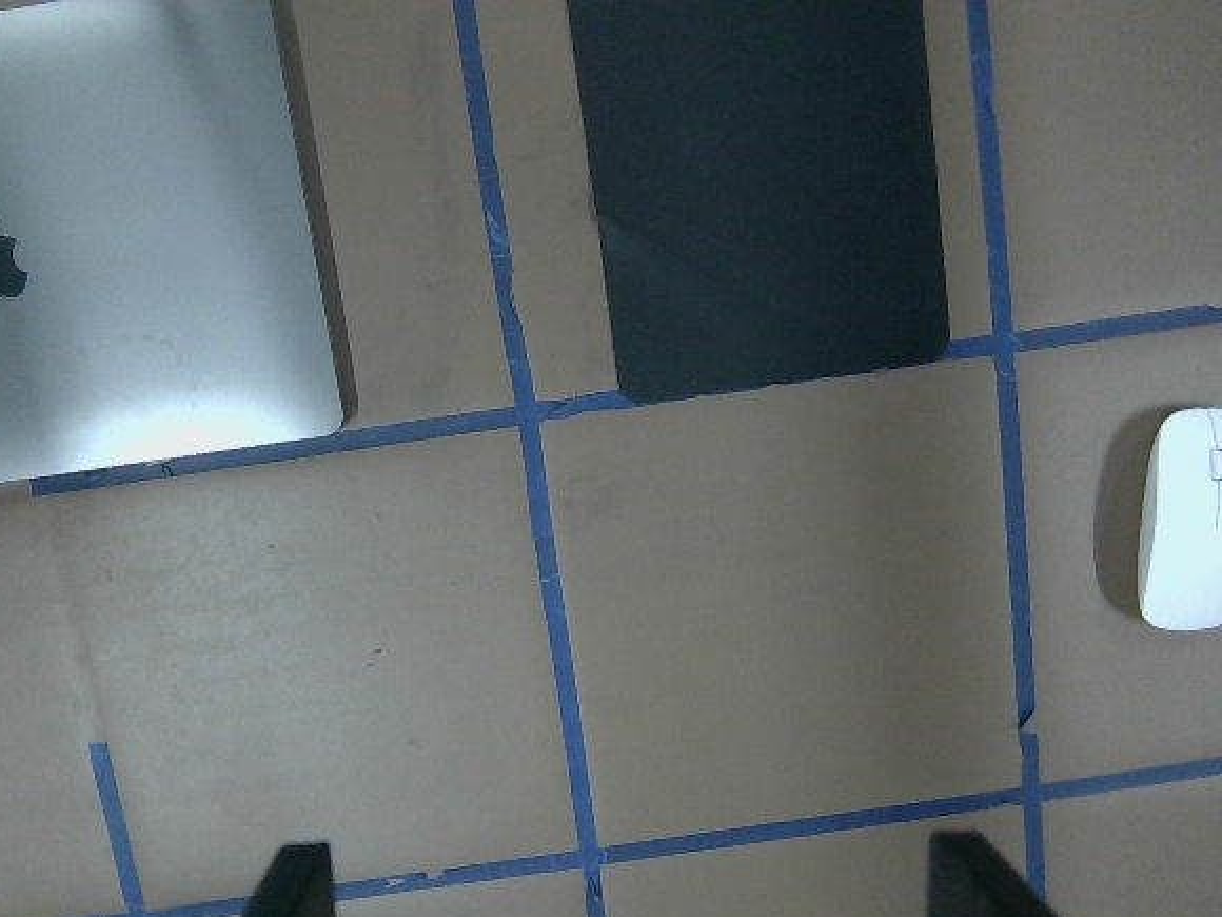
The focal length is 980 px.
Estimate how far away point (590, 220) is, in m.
0.461
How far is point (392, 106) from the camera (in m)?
0.452
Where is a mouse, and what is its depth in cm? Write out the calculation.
Position in the image: (1183, 500)
Edge pixels: (1179, 412), (1179, 629)
Span in the image = 629 − 412 = 217 px
Actual span ≈ 10.8 cm
Depth = focal length × actual span ÷ span in the image = 980 × 10.8 ÷ 217 = 48.8 cm
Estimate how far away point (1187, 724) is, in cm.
50.7
